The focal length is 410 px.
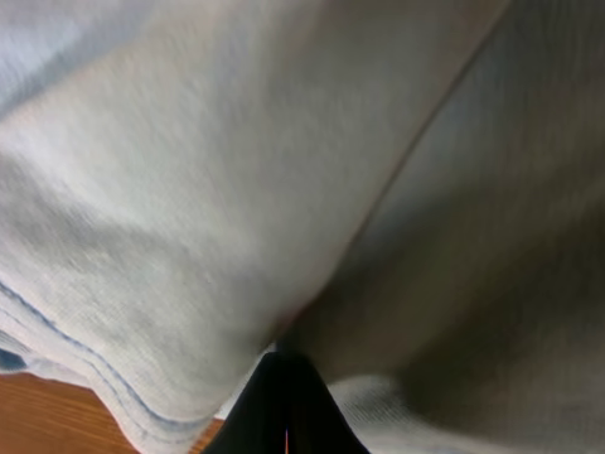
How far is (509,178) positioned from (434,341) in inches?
1.48

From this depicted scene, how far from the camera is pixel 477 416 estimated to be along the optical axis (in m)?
0.091

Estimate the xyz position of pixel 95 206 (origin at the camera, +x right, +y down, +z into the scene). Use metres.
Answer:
(-0.045, -0.005, 0.086)

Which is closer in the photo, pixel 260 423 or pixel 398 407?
pixel 260 423

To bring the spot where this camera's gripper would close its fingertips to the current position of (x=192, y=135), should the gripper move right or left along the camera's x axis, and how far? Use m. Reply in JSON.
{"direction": "left", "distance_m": 0.017}

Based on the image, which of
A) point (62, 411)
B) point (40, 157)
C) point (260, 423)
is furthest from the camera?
point (62, 411)

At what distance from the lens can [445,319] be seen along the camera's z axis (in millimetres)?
88

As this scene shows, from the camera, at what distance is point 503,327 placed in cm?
8.5

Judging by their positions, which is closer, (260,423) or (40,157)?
(260,423)

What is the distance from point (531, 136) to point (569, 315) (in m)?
0.036

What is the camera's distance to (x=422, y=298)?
88mm

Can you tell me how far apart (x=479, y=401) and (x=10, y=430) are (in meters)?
0.272

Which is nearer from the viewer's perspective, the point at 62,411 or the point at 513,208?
the point at 513,208

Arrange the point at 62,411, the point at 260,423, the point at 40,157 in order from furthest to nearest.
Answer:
the point at 62,411, the point at 40,157, the point at 260,423

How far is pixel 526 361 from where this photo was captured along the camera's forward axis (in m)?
0.085

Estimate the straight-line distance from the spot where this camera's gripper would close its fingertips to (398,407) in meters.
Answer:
0.029

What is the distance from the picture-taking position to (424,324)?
0.090m

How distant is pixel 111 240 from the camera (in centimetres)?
8.8

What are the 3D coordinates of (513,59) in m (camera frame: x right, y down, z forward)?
(0.034, -0.027, 0.067)

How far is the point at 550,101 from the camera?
0.225 feet

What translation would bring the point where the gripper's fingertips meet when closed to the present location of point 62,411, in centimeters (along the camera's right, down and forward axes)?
(-11.9, 6.0, 10.8)

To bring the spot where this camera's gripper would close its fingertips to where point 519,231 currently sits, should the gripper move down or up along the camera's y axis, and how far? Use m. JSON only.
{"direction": "up", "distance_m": 0.034}

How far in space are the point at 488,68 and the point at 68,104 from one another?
3.10 inches

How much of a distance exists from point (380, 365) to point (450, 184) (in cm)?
4.5

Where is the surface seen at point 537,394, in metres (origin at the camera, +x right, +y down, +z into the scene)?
(0.048, 0.034, 0.085)

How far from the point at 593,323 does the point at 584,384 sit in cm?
1.3

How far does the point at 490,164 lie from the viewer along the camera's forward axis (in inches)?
2.98
